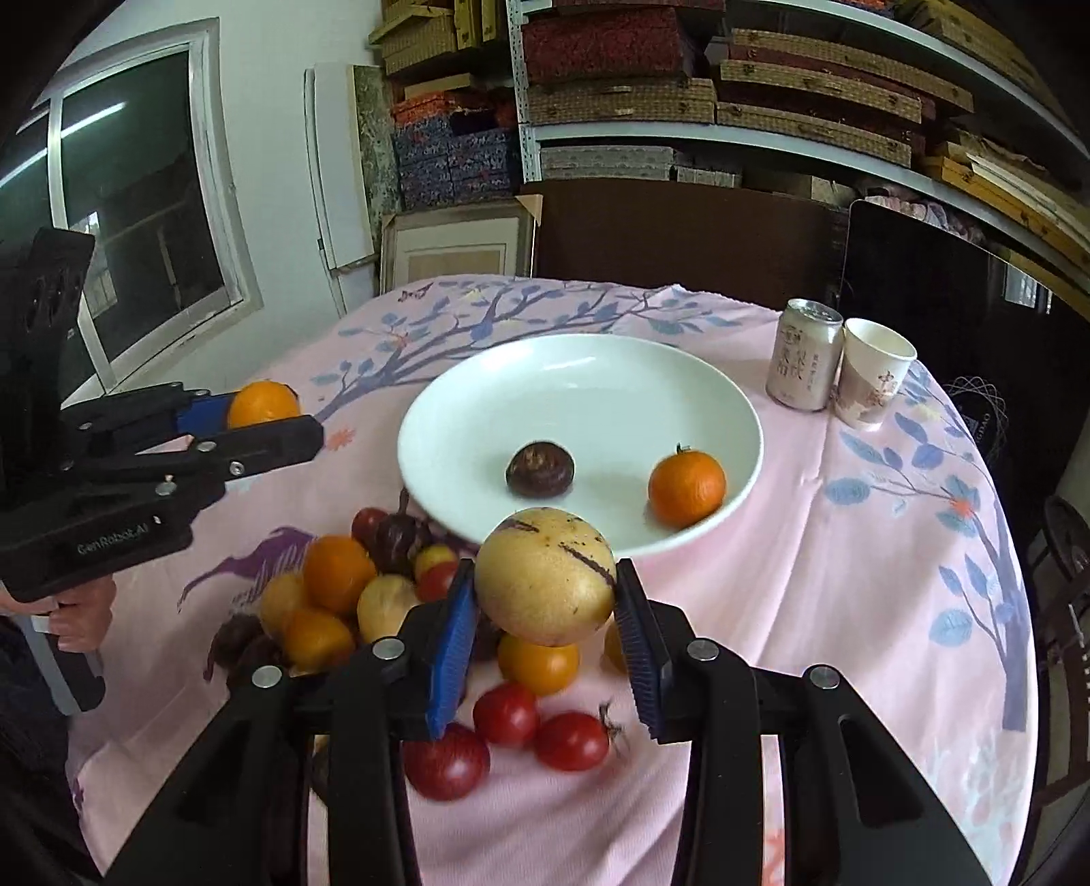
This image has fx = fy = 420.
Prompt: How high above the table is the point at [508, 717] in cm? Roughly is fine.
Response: 3

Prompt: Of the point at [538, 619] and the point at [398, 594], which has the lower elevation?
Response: point at [398, 594]

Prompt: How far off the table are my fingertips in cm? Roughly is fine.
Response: 9

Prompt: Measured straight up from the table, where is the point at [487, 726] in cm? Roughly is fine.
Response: 3

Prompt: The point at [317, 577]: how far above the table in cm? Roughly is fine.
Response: 4

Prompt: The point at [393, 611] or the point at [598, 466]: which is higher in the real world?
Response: point at [393, 611]

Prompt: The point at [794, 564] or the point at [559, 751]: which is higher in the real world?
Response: point at [559, 751]

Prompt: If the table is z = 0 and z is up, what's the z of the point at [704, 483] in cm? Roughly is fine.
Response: 4

